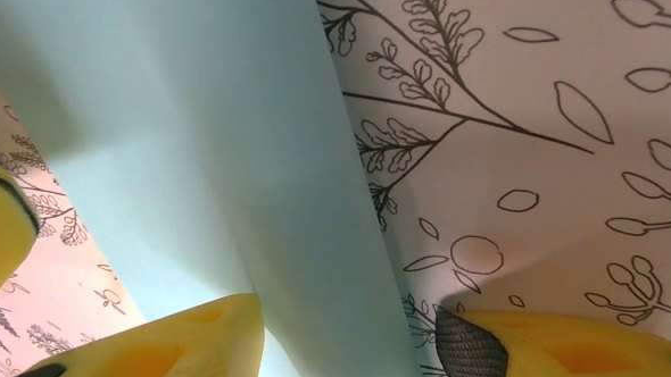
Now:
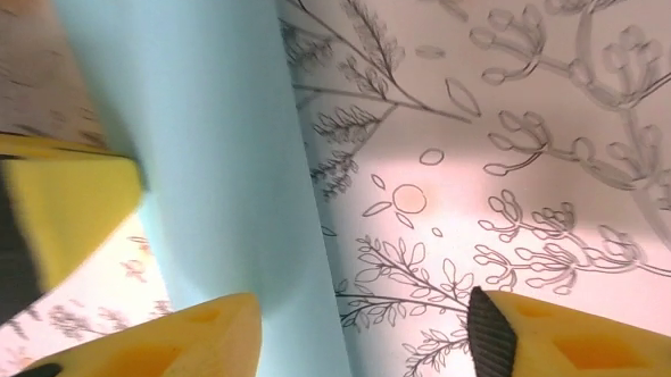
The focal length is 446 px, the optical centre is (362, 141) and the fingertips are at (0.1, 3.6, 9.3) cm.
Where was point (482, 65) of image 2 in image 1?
[630, 59]
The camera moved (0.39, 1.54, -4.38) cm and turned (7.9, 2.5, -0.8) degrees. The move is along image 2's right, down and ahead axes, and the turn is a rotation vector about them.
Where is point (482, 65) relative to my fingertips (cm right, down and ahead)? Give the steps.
Same point in image 1: (630, 59)
Lens distortion: small
Without the rotation = (630, 59) rotated by (-7.9, -2.5, 0.8) degrees = (601, 126)
Shift in x = 601 - 482 = 119 px
Pixels from centre = 601 - 362 = 239 px
Depth = (focal length * move right - pixels from centre * move ahead) / shift = (446 * 0.39 - 239 * (-4.38)) / 119 = (173.94 - (-1046.82)) / 119 = 1220.76 / 119 = 10.3 cm
Right of the camera = (x - centre x) * depth / focal length = (482 - 362) * 10.3 / 446 = 2.8 cm
Down from the camera = (y - centre y) * depth / focal length = (65 - 141) * 10.3 / 446 = -1.8 cm
From the fingertips = (right, down, depth) - fingertips = (2.8, -1.8, 10.3) - (0.1, 3.6, 9.3) = (2.7, -5.4, 1.0) cm
Between the fingers? no
